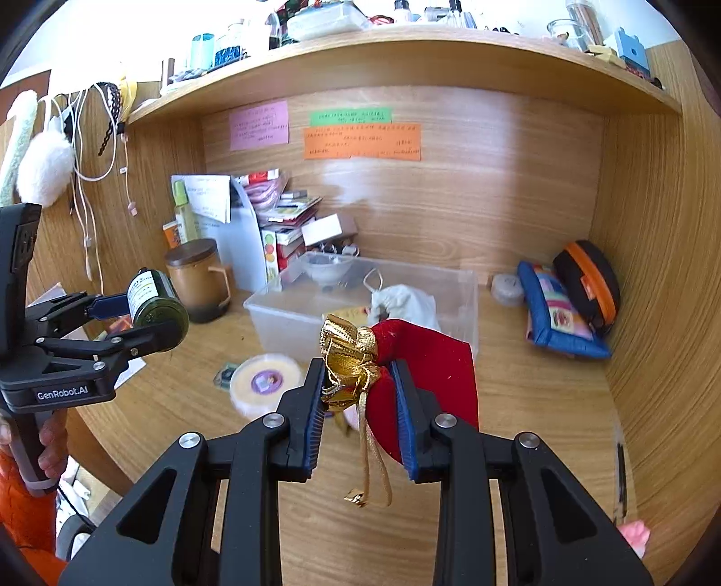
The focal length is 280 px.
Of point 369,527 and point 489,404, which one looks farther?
point 489,404

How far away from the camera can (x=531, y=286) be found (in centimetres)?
35.4

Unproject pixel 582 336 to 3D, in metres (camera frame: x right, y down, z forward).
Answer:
(0.287, 0.047, 0.265)

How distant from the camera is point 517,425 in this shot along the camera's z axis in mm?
232

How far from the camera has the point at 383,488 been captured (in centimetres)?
19.4

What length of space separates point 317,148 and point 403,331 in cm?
43.5

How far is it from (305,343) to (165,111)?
426mm

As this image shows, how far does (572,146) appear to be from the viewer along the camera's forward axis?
0.957ft

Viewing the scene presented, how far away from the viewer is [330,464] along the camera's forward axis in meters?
0.216

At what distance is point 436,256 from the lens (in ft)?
1.571

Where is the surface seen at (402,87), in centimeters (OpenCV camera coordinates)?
(7.2, -33.4, 34.1)

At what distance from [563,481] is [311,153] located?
529mm

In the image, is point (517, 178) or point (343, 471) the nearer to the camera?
point (343, 471)

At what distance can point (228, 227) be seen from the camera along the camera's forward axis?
434 mm

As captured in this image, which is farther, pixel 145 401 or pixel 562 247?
pixel 562 247

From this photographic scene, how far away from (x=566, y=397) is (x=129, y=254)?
2.332 ft

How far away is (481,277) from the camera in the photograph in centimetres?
46.9

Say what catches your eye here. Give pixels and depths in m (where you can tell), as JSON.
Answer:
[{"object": "clear plastic bin", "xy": [451, 280]}, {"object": "red velvet pouch", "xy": [428, 361], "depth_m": 0.129}]
